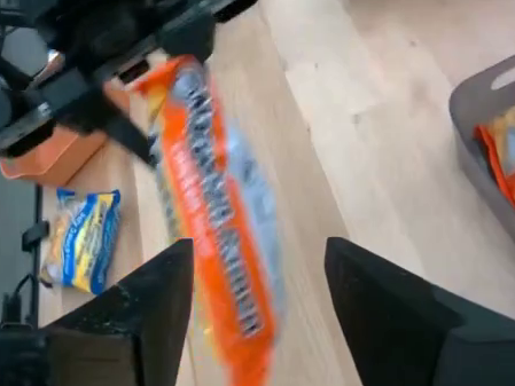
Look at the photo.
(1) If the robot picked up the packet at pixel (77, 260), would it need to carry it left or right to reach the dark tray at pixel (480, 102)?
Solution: right
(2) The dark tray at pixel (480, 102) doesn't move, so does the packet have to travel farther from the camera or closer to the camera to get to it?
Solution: closer
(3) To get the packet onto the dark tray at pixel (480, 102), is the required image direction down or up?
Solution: up
